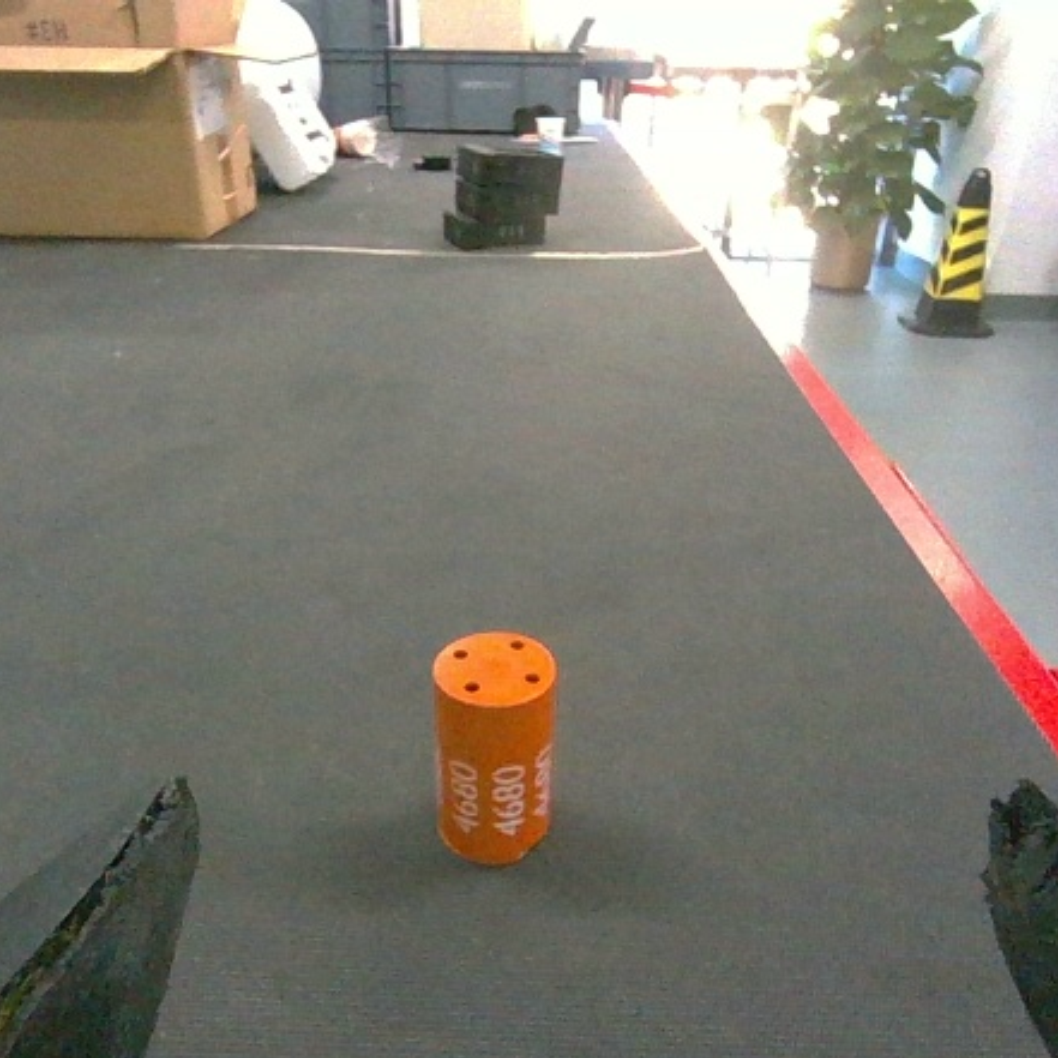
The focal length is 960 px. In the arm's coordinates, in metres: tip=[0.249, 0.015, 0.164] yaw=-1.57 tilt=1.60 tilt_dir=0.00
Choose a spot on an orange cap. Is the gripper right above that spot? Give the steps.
Orange cap: at (495, 747)
Spot straight below the gripper: below the image
Offset right in the image ≈ -0.011 m
Offset up in the image ≈ 0.197 m
Image right, in the arm's axes = (cos(yaw), sin(yaw)) = (cos(-1.57), sin(-1.57)) = (0.001, -1.000)
Image up, in the arm's axes = (-sin(yaw), cos(yaw)) = (1.000, 0.001)
Move = offset right * image right + offset up * image up = -0.011 * (0.001, -1.000) + 0.197 * (1.000, 0.001) = (0.197, 0.011) m
Goal = tip + move = (0.249, 0.015) + (0.197, 0.011) = (0.446, 0.026) m
Distance to move = sqrt(0.197^2 + 0.011^2) = 0.197 m
Lined up (within 0.02 m)? 0.197 >= 0.02, so no
